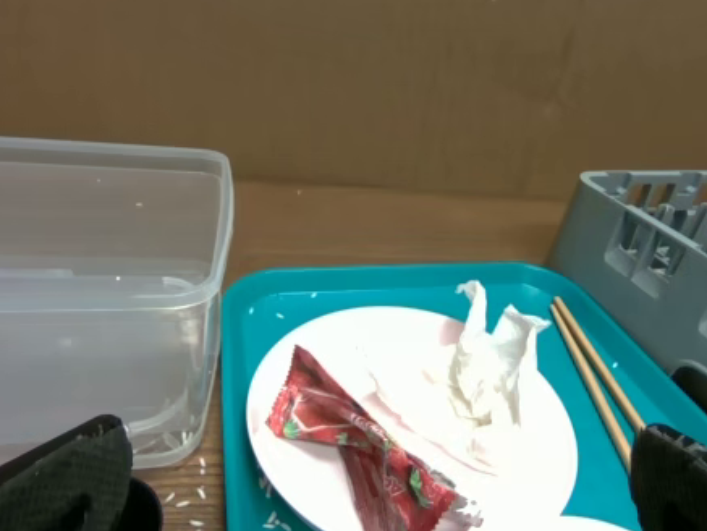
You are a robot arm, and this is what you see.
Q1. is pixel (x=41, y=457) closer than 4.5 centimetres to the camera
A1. No.

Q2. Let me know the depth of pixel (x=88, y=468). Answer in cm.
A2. It's 9 centimetres away.

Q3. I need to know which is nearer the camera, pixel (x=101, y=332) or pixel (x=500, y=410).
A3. Pixel (x=101, y=332), by the look of it.

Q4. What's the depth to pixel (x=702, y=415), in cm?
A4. 33 centimetres from the camera.

